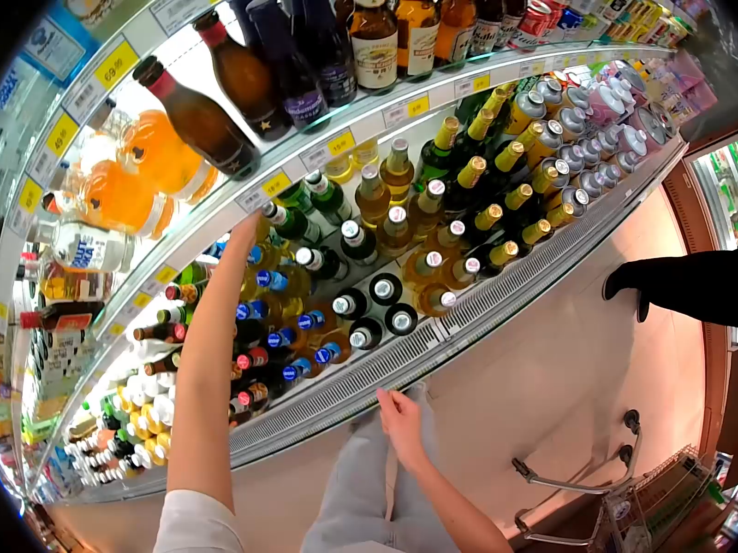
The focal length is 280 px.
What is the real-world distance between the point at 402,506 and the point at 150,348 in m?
0.716

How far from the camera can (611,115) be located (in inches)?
19.15

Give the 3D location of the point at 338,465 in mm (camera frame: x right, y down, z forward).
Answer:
(-91, 522, 657)

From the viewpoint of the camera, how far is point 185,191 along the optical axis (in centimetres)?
31.2

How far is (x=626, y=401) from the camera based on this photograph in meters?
1.095

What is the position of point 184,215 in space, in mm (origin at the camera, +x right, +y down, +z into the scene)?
(-280, -93, 357)

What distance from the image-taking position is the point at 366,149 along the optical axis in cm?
60.1

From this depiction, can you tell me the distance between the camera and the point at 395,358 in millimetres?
751

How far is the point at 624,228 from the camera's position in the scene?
3.623ft

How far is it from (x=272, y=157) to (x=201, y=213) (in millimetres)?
134

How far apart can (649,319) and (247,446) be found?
2039 millimetres

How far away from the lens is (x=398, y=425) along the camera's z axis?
0.350 metres

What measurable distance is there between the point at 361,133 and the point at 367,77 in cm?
8.4

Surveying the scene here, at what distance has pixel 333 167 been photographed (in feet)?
2.040

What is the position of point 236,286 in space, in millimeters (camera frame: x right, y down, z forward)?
(-177, 12, 348)

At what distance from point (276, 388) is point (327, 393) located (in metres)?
0.244

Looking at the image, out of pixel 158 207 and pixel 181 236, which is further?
pixel 181 236

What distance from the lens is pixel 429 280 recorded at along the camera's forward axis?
584 mm

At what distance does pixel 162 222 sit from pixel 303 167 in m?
0.239
